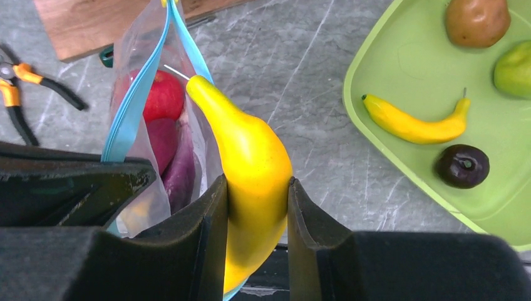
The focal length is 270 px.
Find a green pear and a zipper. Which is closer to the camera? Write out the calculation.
Green pear: pixel (516, 69), depth ≈ 36.5 cm
Zipper: pixel (135, 106), depth ≈ 14.8 cm
Comparison: 14.8 < 36.5
Closer to the camera: zipper
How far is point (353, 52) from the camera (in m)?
0.393
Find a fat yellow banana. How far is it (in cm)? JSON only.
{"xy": [251, 150], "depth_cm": 12.7}
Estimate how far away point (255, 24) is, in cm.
38.0
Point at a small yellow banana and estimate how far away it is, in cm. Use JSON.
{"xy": [416, 125], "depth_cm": 37.3}
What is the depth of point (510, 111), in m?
0.413
